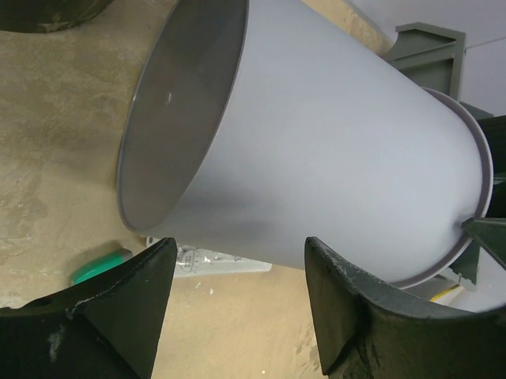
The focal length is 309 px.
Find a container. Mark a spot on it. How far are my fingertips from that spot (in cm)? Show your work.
Where the fingertips would meet: pixel (240, 244), depth ≈ 14.8 cm
Container: pixel (316, 142), depth ≈ 16.7 cm
Ahead = object depth - fingertip depth = 16.7 - 14.8 = 1.9 cm
Right of the fingertips ≈ 4.1 cm
Down from the fingertips ≈ -5.2 cm
Distance = √(ahead² + right² + down²) = √(1.9² + 4.1² + (-5.2)²) = 6.9 cm
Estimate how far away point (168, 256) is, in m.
0.13
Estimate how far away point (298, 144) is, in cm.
16.2
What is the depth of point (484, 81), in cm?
73.6
